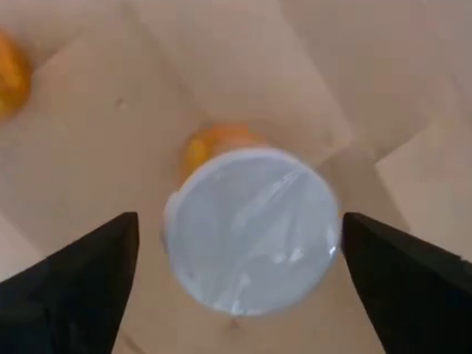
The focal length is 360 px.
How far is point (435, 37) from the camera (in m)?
0.150
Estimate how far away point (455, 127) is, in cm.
16.1
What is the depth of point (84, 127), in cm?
14.8
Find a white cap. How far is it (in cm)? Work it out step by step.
Location: (251, 210)
Edge pixels: (166, 231), (339, 231)
Span in the image = 339 - 166 = 173 px
Physical span ≈ 4.8 cm
Distance from the camera = focal length · physical span / span in the image = 360 · 4.8 / 173 = 10.0 cm
